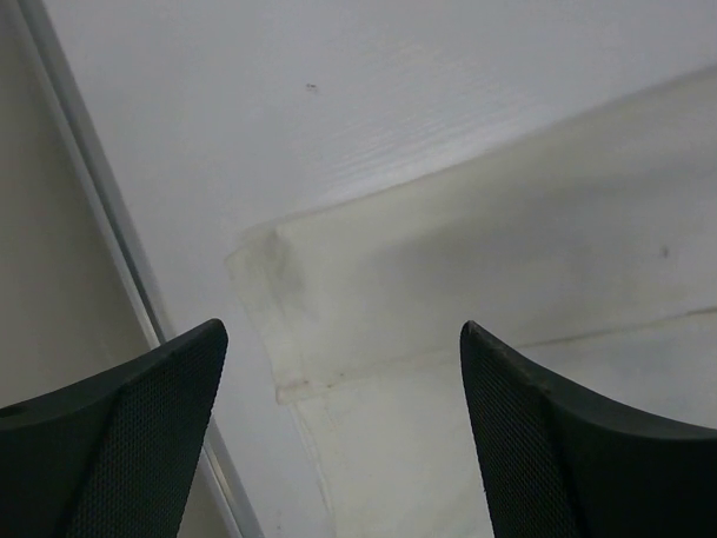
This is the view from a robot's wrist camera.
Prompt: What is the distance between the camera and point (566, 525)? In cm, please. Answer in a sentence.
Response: Point (566, 525) has a depth from the camera of 6.9 cm.

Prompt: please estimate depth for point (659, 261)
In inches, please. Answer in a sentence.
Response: The distance between the lens and point (659, 261) is 8.7 in.

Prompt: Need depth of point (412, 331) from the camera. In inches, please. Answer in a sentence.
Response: The range from the camera to point (412, 331) is 10.4 in.

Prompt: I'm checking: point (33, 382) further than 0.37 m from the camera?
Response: No.

